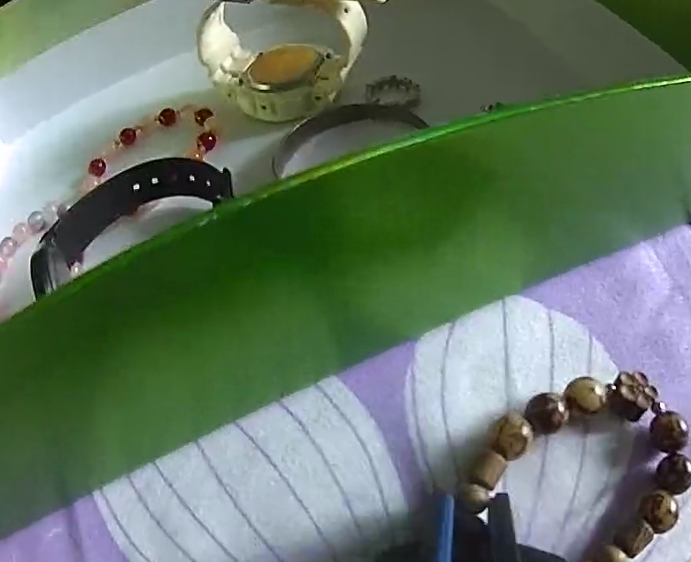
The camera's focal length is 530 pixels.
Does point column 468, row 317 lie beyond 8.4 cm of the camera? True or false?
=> True
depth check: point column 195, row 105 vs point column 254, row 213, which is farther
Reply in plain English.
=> Point column 195, row 105, it's more distant.
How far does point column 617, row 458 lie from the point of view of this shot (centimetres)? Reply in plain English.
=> It's roughly 12.0 cm from the lens.
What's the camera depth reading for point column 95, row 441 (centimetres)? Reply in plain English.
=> About 11.4 cm.
